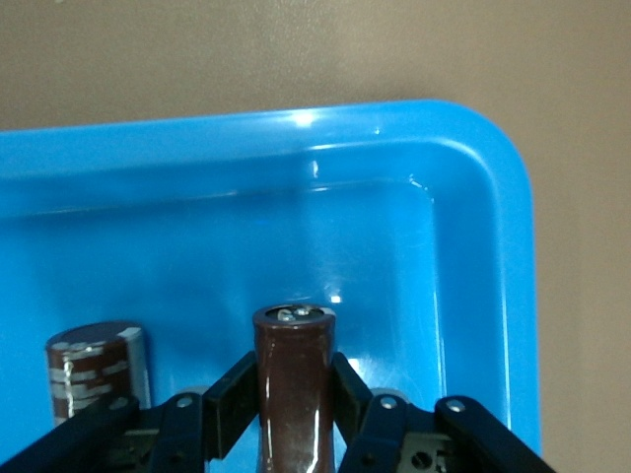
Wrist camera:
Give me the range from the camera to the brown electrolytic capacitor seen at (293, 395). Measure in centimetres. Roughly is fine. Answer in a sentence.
The estimated depth of the brown electrolytic capacitor seen at (293, 395) from the camera is 13 centimetres.
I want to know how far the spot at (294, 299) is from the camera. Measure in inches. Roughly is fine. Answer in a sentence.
Measured from the camera, the spot at (294, 299) is 6 inches away.
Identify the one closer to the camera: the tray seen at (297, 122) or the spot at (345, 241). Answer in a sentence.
Comparing the tray seen at (297, 122) with the spot at (345, 241), the nearer to the camera is the tray seen at (297, 122).
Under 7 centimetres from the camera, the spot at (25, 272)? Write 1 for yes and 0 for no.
0
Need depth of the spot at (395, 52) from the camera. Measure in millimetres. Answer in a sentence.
From the viewpoint of this photo, the spot at (395, 52) is 150 millimetres away.
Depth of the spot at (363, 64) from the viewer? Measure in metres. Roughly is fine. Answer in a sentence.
Relative to the camera, the spot at (363, 64) sits at a depth of 0.15 metres.
